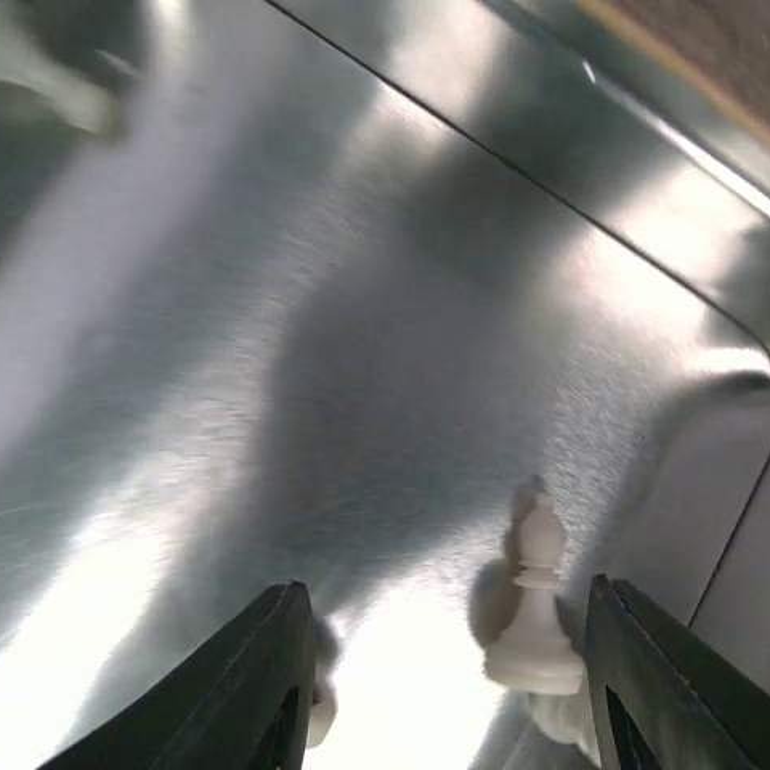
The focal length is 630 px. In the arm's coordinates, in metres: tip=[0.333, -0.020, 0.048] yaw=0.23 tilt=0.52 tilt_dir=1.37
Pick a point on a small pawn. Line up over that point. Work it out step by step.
Small pawn: pixel (531, 658)
Where the gripper would land: (410, 563)
Error right in the image ≈ 0.022 m
Error up in the image ≈ -0.016 m
Image right, in the arm's axes = (cos(yaw), sin(yaw)) = (cos(0.23), sin(0.23)) = (0.974, 0.228)
Image up, in the arm's axes = (-sin(yaw), cos(yaw)) = (-0.228, 0.974)
Move = error right × image right + error up × image up = 0.022 × (0.974, 0.228) + (-0.016) × (-0.228, 0.974) = (0.025, -0.011) m
New position = tip + move = (0.333, -0.020) + (0.025, -0.011) = (0.358, -0.031) m
Distance to move = √(0.025² + (-0.011)²) = 0.027 m
Lined up before the move (within 0.02 m)? 0.027 ≥ 0.02, so no
